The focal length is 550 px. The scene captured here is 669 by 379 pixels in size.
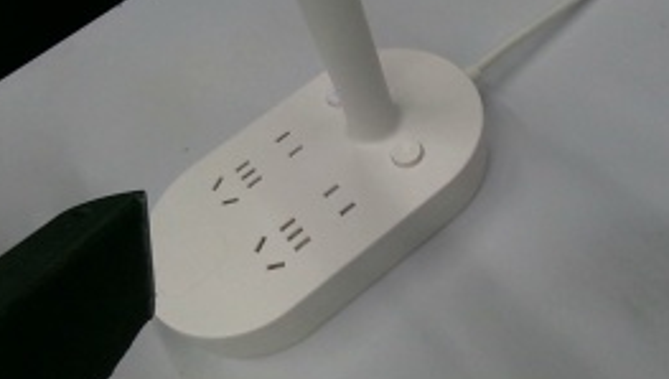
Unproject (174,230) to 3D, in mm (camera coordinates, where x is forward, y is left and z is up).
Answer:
(263, 75, -19)

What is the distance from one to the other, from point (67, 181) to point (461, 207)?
0.243 m

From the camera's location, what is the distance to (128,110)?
14.53 inches

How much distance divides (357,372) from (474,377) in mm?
48

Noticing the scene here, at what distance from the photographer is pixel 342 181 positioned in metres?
0.250

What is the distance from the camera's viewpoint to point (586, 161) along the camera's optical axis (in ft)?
0.834

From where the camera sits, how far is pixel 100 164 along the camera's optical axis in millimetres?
349

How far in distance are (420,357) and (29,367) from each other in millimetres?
185

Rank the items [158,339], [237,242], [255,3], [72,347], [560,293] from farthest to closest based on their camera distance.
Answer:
[255,3]
[158,339]
[237,242]
[560,293]
[72,347]

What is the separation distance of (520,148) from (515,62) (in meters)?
0.059

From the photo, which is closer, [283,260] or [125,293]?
[125,293]

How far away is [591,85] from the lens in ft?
0.904

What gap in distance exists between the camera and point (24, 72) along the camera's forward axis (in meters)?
0.429

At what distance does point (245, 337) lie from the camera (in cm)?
22.7

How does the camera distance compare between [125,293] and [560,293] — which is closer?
[125,293]

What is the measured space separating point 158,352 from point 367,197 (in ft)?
0.407

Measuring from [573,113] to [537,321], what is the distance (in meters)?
0.110

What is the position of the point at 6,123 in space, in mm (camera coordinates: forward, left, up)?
(398, 232, 47)

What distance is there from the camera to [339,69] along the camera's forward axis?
0.219 metres

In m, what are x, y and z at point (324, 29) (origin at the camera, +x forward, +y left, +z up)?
(0.201, 0.004, 0.059)

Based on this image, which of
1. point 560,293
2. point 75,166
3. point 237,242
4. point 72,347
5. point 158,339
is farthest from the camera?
point 75,166

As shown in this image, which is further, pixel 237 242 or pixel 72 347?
pixel 237 242

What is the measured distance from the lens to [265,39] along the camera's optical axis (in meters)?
0.369
